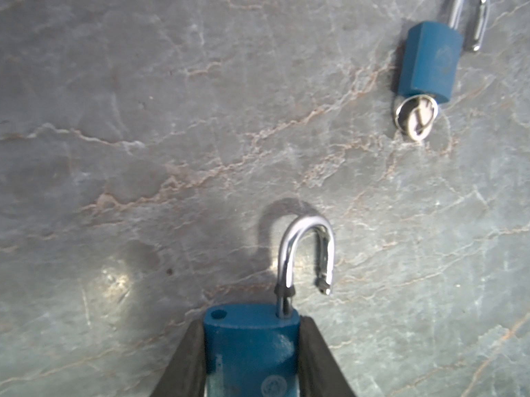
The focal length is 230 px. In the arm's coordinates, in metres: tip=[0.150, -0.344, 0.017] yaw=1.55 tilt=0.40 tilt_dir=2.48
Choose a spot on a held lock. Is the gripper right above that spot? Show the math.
Held lock: at (251, 358)
Going straight down, the gripper lands at: (244, 335)
Error right in the picture ≈ 0.000 m
Error up in the picture ≈ 0.001 m
Picture right, in the arm's axes = (cos(yaw), sin(yaw)) = (cos(1.55), sin(1.55)) = (0.021, 1.000)
Picture up, in the arm's axes = (-sin(yaw), cos(yaw)) = (-1.000, 0.021)
Move = error right * picture right + error up * picture up = 0.000 * (0.021, 1.000) + 0.001 * (-1.000, 0.021) = (-0.001, 0.000) m
Target = tip + move = (0.150, -0.344) + (-0.001, 0.000) = (0.149, -0.344) m
Length of the move = sqrt((-0.001)^2 + 0.000^2) = 0.001 m
Lined up (within 0.02 m)? 0.001 < 0.02, so yes
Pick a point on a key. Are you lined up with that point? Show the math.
Key: at (417, 115)
Going straight down, the gripper lands at: (244, 335)
Error right in the picture ≈ 0.079 m
Error up in the picture ≈ 0.085 m
Picture right, in the arm's axes = (cos(yaw), sin(yaw)) = (cos(1.55), sin(1.55)) = (0.021, 1.000)
Picture up, in the arm's axes = (-sin(yaw), cos(yaw)) = (-1.000, 0.021)
Move = error right * picture right + error up * picture up = 0.079 * (0.021, 1.000) + 0.085 * (-1.000, 0.021) = (-0.083, 0.081) m
Target = tip + move = (0.150, -0.344) + (-0.083, 0.081) = (0.067, -0.263) m
Length of the move = sqrt((-0.083)^2 + 0.081^2) = 0.116 m
Lined up (within 0.02 m)? 0.116 >= 0.02, so no
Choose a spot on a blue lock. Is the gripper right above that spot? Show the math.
Blue lock: at (429, 60)
Going straight down, the gripper lands at: (244, 335)
Error right in the picture ≈ 0.078 m
Error up in the picture ≈ 0.104 m
Picture right, in the arm's axes = (cos(yaw), sin(yaw)) = (cos(1.55), sin(1.55)) = (0.021, 1.000)
Picture up, in the arm's axes = (-sin(yaw), cos(yaw)) = (-1.000, 0.021)
Move = error right * picture right + error up * picture up = 0.078 * (0.021, 1.000) + 0.104 * (-1.000, 0.021) = (-0.102, 0.080) m
Target = tip + move = (0.150, -0.344) + (-0.102, 0.080) = (0.048, -0.264) m
Length of the move = sqrt((-0.102)^2 + 0.080^2) = 0.130 m
Lined up (within 0.02 m)? 0.130 >= 0.02, so no
